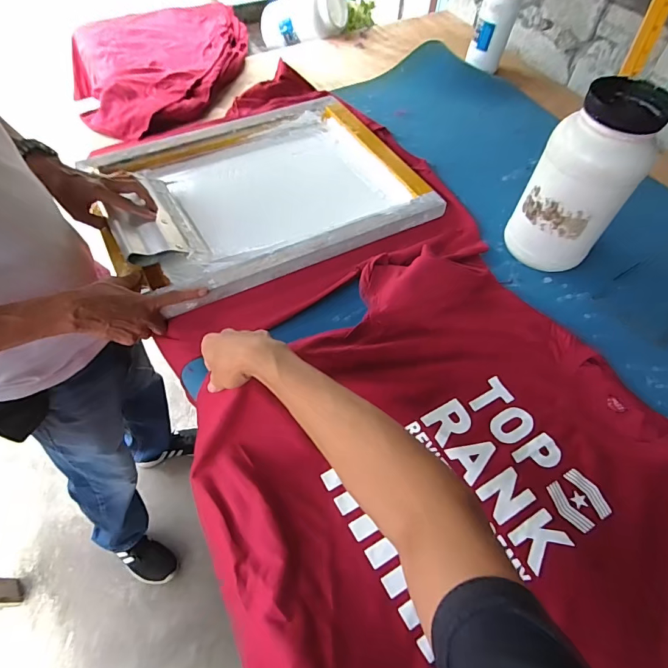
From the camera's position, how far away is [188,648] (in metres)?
1.067

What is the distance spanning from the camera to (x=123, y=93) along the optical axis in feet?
3.360

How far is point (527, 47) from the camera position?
135.7cm

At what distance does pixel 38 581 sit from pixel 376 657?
4.163 feet

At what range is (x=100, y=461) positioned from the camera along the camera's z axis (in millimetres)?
840

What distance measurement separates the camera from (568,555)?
481 mm

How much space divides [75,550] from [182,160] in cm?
119.6

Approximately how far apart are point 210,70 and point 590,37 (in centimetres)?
103.9

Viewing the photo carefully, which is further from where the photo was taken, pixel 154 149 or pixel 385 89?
pixel 385 89

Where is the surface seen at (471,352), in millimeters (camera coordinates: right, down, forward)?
(222, 32, 653)

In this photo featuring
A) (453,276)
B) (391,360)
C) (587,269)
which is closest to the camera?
(391,360)

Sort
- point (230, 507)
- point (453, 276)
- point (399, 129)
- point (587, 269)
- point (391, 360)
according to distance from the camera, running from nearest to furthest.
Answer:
point (230, 507)
point (391, 360)
point (453, 276)
point (587, 269)
point (399, 129)

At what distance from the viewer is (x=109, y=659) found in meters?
1.047

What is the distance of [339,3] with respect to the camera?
128.0cm

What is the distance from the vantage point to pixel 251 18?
58.83 inches

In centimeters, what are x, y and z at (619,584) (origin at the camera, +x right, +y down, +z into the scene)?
(34.4, 30.2, 46.2)

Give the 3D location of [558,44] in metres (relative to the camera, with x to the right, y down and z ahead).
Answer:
(0.655, -0.837, 1.262)

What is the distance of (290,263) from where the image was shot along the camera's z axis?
72.5 cm

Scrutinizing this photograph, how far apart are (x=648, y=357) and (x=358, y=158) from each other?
679 millimetres

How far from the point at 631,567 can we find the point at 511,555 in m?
0.147

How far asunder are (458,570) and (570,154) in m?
0.635

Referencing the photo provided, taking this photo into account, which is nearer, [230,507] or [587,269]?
[230,507]

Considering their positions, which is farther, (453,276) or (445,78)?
(445,78)
